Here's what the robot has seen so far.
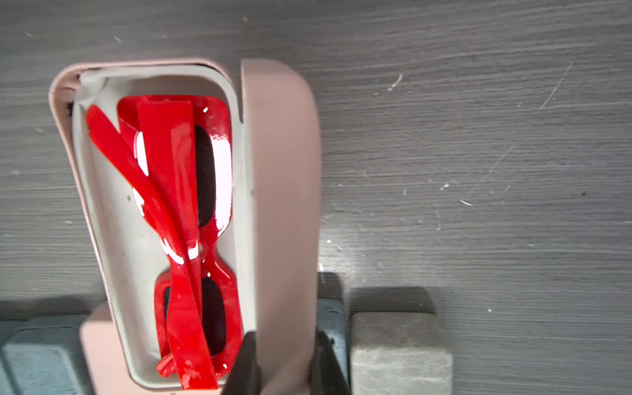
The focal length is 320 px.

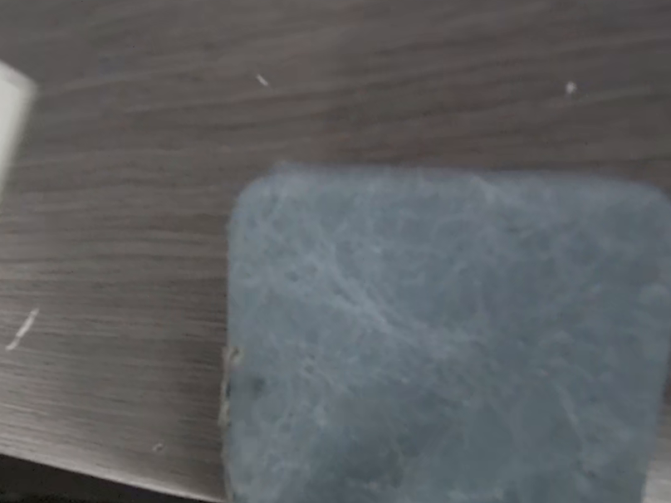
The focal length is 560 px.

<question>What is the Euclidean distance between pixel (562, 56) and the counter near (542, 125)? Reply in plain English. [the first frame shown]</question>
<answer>I'd say 3.7cm.</answer>
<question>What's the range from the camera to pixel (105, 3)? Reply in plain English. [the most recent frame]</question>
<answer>It's about 15.3cm away.</answer>
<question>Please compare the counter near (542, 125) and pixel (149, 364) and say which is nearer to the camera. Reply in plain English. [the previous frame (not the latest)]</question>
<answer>Going with pixel (149, 364).</answer>
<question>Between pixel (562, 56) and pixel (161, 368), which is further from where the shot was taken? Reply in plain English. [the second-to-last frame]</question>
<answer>Pixel (562, 56), by depth.</answer>
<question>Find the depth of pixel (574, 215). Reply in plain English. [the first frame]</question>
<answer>21.6cm.</answer>
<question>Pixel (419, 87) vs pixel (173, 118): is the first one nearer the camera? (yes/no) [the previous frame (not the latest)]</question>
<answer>no</answer>
